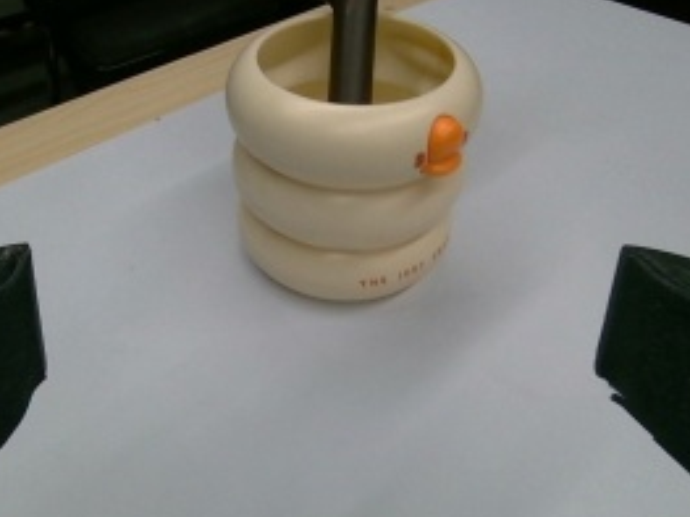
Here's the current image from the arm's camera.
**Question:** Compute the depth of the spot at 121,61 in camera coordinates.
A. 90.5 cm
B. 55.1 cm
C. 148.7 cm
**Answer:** A

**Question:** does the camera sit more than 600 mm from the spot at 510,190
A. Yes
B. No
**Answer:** B

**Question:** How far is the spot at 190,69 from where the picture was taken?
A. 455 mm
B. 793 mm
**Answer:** A

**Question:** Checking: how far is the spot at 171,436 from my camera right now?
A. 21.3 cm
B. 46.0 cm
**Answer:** A

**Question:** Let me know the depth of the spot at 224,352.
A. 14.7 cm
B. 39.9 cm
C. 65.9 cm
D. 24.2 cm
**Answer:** D

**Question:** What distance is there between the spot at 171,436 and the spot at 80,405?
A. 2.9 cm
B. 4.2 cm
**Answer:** B

